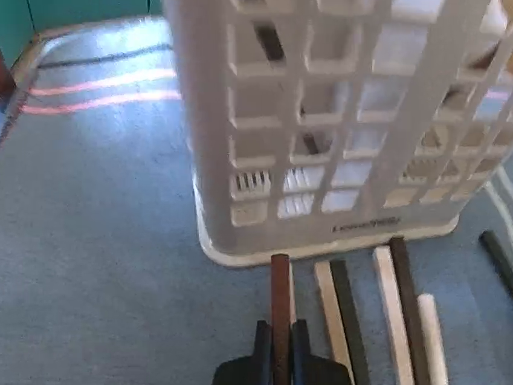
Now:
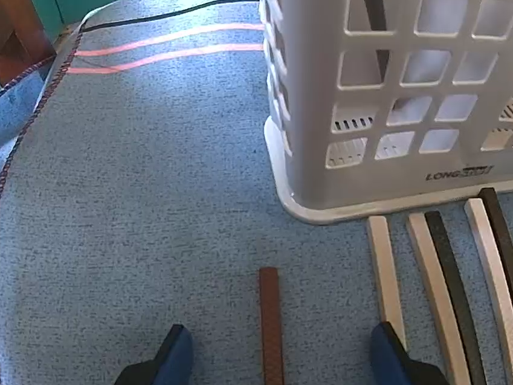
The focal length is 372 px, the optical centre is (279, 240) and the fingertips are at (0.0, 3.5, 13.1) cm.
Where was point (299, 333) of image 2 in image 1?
[205, 363]
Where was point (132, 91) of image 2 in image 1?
[79, 133]
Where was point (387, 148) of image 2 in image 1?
[287, 208]
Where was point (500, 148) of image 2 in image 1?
[406, 203]
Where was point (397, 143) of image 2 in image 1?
[297, 204]
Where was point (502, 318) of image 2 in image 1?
[397, 359]
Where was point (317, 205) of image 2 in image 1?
[230, 251]
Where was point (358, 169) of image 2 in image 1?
[262, 225]
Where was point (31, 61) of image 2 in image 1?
out of view
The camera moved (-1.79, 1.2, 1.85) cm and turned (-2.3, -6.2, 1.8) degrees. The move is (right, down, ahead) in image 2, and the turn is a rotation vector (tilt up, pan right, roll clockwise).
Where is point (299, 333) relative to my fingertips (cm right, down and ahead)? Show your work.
Match in image 1: (205, 363)
Lens distortion: small
With the camera's turn undone = (205, 363) rotated by (2.3, 6.2, -1.8) degrees = (250, 347)
Disparity in x = 250 - 299 = -49 px
Pixels from centre = 250 - 279 = -29 px
Depth = (focal length × move right - pixels from centre × move ahead) / disparity = (372 × (-1.79) - (-29) × 1.85) / (-49) = (-665.88 - (-53.65)) / (-49) = -612.23 / (-49) = 12.5 cm
Right of the camera = (x - centre x) × depth / focal length = (299 - 279) × 12.5 / 372 = 0.7 cm
Down from the camera = (y - centre y) × depth / focal length = (333 - 240) × 12.5 / 372 = 3.1 cm
Offset = (right, down, depth) - fingertips = (0.7, 3.1, 12.5) - (0.0, 3.5, 13.1) = (0.7, -0.4, -0.6) cm
Would the fingertips close on that exact spot? yes
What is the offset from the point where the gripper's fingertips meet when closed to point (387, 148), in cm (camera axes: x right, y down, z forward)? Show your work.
Match in image 1: (287, 208)
Lens distortion: small
With the camera's turn undone = (287, 208) rotated by (2.3, 6.2, -1.8) degrees = (326, 192)
Disparity in x = 326 - 387 = -61 px
Pixels from centre = 326 - 279 = 47 px
Depth = (focal length × move right - pixels from centre × move ahead) / disparity = (372 × (-1.79) - 47 × 1.85) / (-61) = (-665.88 - 86.95) / (-61) = -752.83 / (-61) = 12.3 cm
Right of the camera ≈ 3.8 cm
Down from the camera ≈ -3.2 cm
Offset = (right, down, depth) - fingertips = (3.8, -3.2, 12.3) - (0.0, 3.5, 13.1) = (3.8, -6.7, -0.8) cm
Would the fingertips close on that exact spot? no
